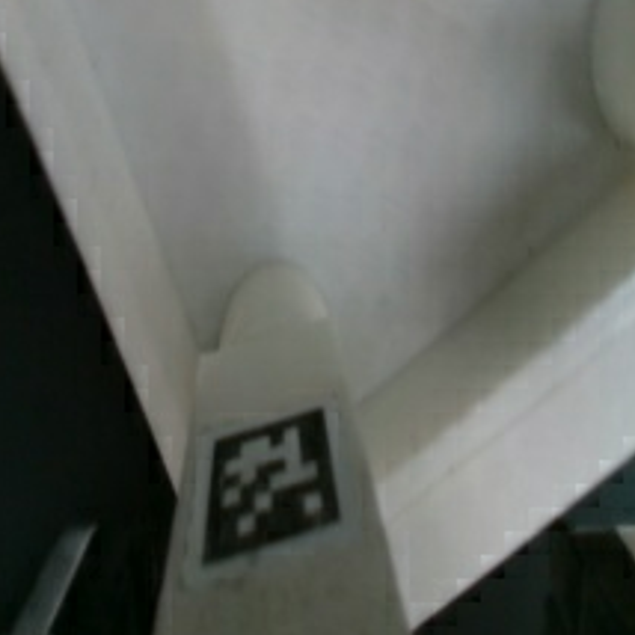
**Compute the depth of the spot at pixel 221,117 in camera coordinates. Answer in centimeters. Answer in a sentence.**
The spot at pixel 221,117 sits about 12.0 centimetres away.

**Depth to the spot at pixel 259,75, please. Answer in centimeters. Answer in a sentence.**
It's 11.9 centimetres away.

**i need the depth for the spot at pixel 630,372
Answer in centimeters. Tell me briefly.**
Maybe 11.5 centimetres.

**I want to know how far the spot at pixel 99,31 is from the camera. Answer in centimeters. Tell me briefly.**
Somewhere near 11.3 centimetres.

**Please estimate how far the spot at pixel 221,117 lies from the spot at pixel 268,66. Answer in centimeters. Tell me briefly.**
About 1.4 centimetres.

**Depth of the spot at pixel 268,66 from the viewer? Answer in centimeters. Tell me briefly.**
Maybe 11.9 centimetres.

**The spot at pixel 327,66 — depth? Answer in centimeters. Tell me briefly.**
Somewhere near 12.0 centimetres.

